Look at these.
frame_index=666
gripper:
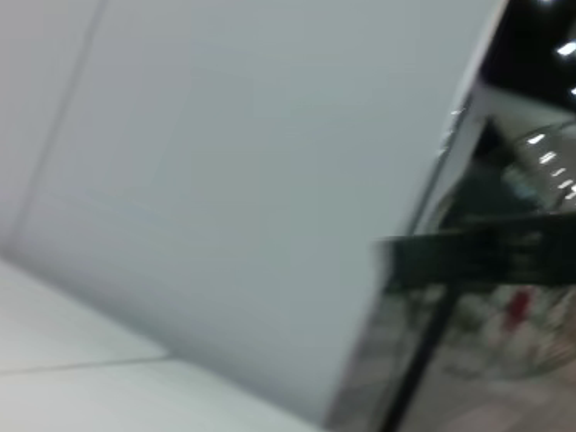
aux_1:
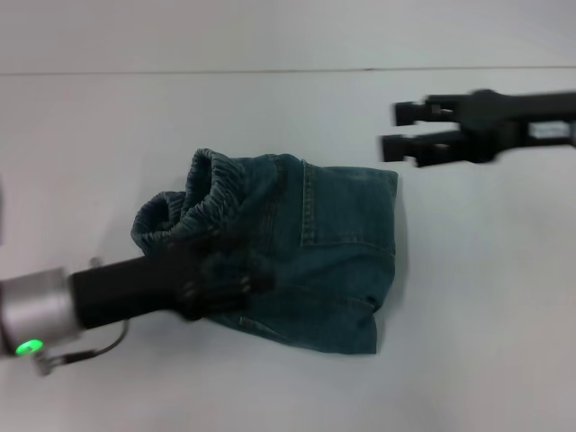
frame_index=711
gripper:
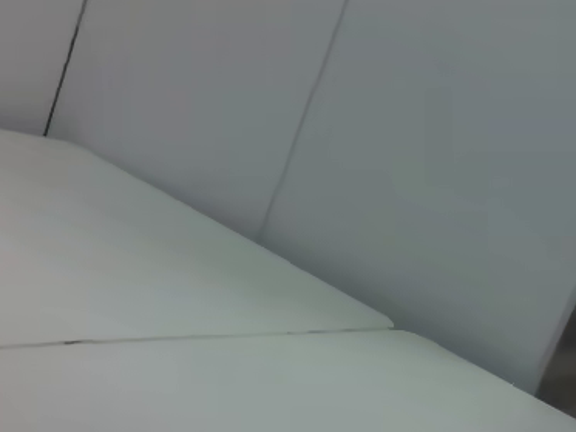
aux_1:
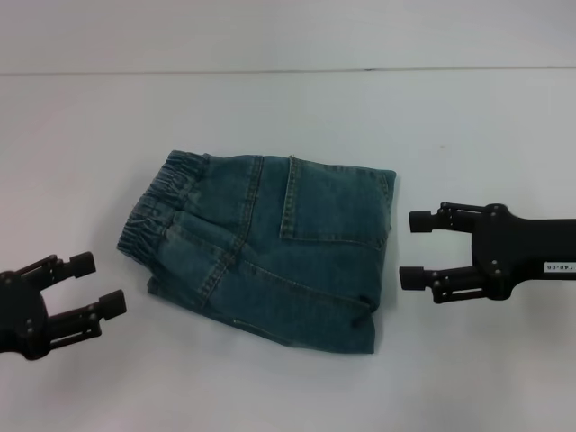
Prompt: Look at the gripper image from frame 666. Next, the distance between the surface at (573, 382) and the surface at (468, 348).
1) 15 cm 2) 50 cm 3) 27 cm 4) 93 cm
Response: 4)

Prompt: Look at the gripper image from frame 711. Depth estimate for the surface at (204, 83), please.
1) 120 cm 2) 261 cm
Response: 1)

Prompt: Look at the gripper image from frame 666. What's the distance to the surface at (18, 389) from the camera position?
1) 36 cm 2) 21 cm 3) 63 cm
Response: 3)

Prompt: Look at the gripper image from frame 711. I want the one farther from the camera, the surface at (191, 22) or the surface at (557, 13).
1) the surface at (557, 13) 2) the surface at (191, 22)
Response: 2)

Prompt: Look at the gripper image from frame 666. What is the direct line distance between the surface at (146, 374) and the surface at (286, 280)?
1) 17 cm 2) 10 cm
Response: 1)

